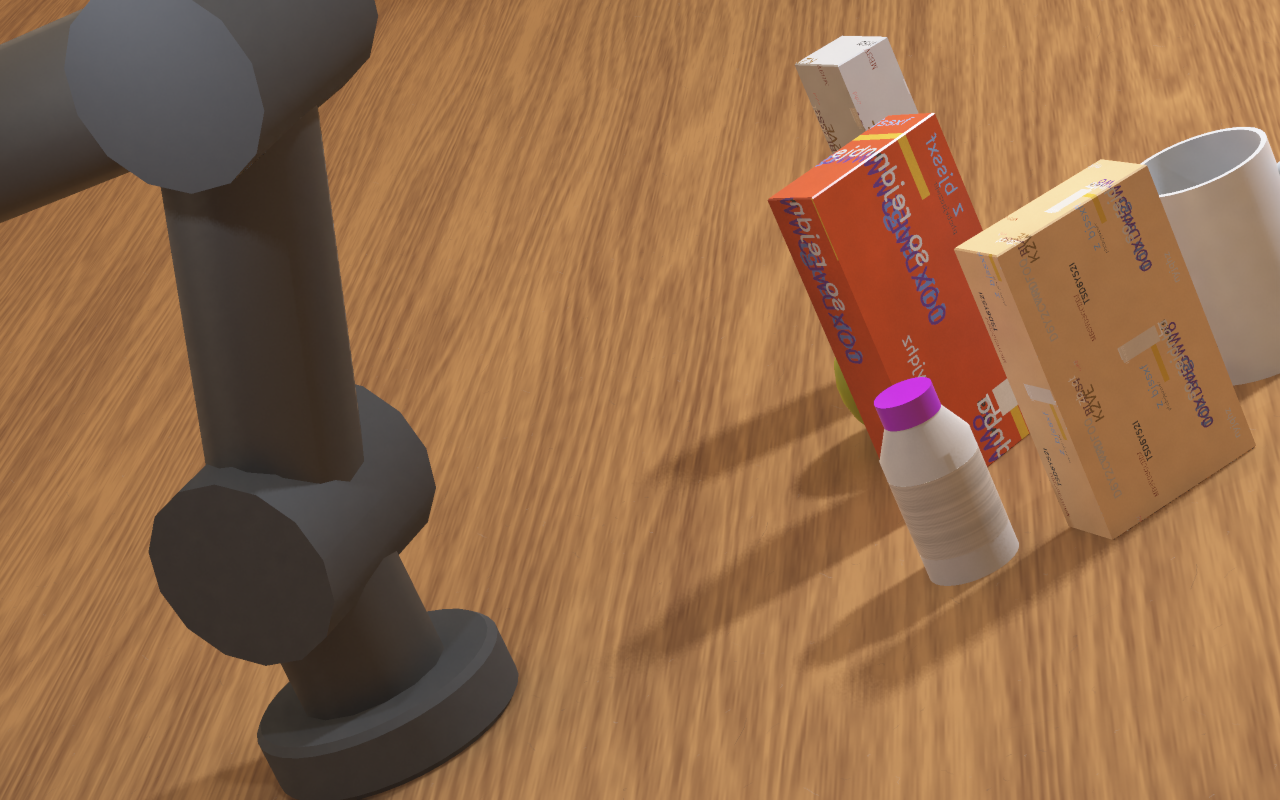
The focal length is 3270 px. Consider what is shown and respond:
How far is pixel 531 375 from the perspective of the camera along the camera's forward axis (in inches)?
85.24

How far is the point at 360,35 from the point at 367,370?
30.81 inches

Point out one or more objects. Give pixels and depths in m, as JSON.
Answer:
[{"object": "bottle", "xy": [942, 486], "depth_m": 1.578}]

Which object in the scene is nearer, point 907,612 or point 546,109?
point 907,612

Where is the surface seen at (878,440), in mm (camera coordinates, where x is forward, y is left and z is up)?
(1709, -125, -21)

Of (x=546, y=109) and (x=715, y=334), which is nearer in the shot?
(x=715, y=334)

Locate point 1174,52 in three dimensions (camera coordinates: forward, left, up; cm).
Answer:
(222.1, -36.3, 23.6)

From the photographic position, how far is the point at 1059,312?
5.053ft

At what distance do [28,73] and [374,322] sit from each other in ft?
2.88

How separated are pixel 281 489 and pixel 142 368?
999 millimetres

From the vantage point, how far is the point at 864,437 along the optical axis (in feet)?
5.98

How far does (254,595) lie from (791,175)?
2.630 feet

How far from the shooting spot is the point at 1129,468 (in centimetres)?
156.9

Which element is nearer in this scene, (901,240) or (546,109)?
(901,240)

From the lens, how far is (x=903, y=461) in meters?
1.58

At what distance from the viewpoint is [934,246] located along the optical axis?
5.534 ft

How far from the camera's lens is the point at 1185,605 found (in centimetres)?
148.0

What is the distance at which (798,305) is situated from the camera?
207.1 cm
